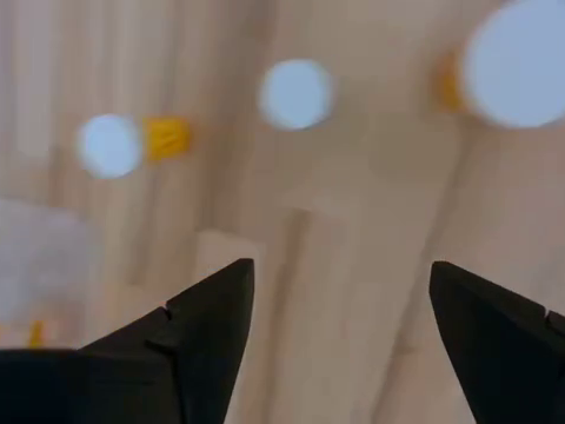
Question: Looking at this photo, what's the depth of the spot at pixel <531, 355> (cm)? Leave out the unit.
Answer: 6

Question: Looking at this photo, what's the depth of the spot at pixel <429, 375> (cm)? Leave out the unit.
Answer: 24

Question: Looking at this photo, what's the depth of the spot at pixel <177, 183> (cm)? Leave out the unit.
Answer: 23

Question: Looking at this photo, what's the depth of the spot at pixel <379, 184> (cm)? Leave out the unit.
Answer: 21

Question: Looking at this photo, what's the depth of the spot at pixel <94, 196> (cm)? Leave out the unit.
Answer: 24

